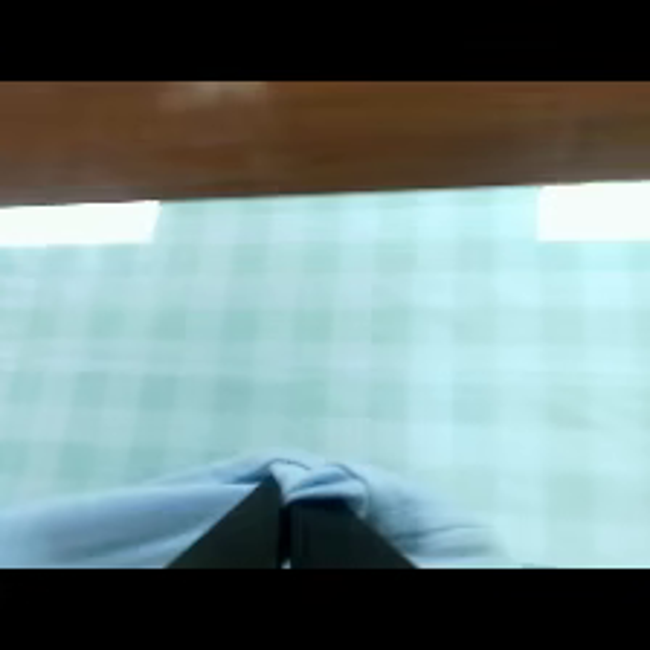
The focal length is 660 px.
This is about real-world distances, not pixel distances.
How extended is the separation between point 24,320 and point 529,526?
1.743 ft

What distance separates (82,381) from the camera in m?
0.662

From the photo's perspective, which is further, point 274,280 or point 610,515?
point 274,280

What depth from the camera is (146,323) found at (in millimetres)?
679

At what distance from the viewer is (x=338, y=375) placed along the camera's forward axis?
63.6cm

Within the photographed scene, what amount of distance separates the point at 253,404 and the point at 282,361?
52 mm

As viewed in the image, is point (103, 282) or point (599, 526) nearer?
point (599, 526)

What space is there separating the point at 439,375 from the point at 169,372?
26.3cm

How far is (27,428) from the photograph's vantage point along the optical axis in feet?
2.137

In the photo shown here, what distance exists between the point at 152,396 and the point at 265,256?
0.189m

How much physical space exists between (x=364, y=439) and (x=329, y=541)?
47.0cm

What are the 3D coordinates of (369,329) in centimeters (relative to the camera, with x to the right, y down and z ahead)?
(8.5, -3.2, 64.5)

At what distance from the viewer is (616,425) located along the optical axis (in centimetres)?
56.5

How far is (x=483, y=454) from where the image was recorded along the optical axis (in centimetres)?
58.2

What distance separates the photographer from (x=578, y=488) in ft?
1.818

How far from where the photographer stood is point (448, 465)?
0.585 metres

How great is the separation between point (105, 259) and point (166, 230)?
0.240 feet

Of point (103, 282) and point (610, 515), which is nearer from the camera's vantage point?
point (610, 515)

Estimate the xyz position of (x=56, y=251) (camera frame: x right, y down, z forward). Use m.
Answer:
(-0.249, -0.123, 0.735)

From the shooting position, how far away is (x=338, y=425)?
619 millimetres

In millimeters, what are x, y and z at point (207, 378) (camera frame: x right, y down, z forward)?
(-74, 16, 660)
